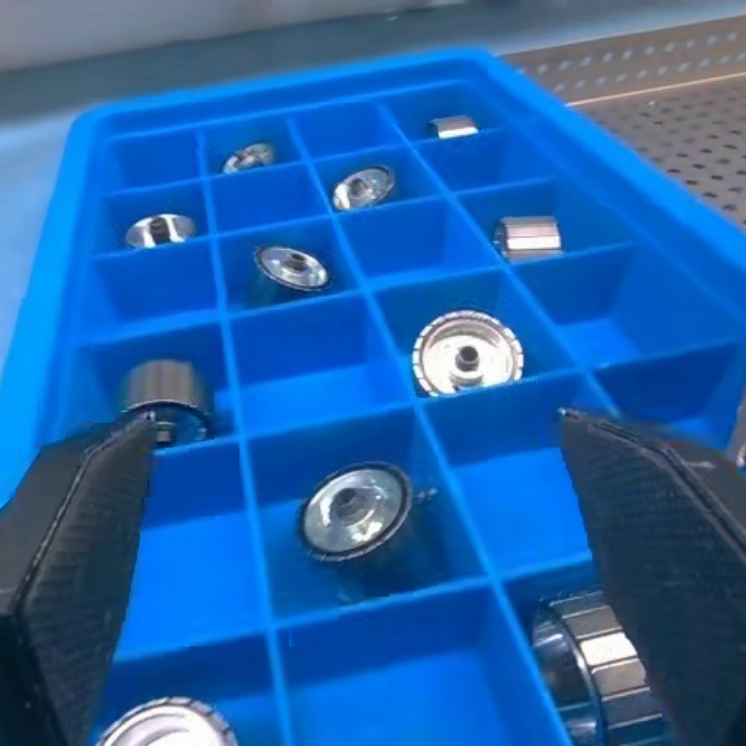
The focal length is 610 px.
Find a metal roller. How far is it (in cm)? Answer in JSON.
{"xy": [162, 392], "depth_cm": 20.2}
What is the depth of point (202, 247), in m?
0.262
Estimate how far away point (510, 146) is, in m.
0.300
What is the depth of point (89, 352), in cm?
21.5
